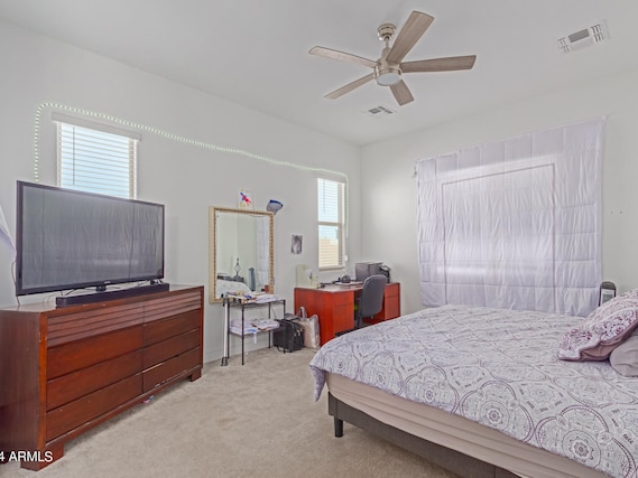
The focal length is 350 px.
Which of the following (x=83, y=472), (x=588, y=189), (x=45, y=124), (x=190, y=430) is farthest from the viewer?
(x=588, y=189)

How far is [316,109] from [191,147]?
1.49 metres

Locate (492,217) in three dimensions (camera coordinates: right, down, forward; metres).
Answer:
(2.04, -0.25, 4.04)

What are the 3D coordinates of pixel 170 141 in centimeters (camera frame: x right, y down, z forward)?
(-144, -95, 349)

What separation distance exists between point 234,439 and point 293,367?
4.32 feet

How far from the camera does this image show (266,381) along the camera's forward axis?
10.3 ft

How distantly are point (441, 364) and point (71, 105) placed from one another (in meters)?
3.28

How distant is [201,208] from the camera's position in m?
3.70

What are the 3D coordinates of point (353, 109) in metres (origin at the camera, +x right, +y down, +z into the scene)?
(0.41, -1.53, 4.13)

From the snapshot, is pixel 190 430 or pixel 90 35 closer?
pixel 190 430

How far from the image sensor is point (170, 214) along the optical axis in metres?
3.45

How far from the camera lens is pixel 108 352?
7.76 ft

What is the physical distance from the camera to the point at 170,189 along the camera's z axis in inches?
137

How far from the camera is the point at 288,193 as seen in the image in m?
4.54

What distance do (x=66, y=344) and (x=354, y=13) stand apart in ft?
9.22

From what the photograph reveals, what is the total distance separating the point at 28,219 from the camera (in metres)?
2.15

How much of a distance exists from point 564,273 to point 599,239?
1.49 feet

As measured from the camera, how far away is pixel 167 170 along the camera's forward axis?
3.46 meters

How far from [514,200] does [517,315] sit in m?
1.67

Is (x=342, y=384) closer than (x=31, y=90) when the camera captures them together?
Yes

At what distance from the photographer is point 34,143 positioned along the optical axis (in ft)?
8.87

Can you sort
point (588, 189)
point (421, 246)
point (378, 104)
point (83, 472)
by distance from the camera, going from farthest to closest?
point (421, 246) → point (378, 104) → point (588, 189) → point (83, 472)

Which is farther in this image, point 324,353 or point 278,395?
point 278,395
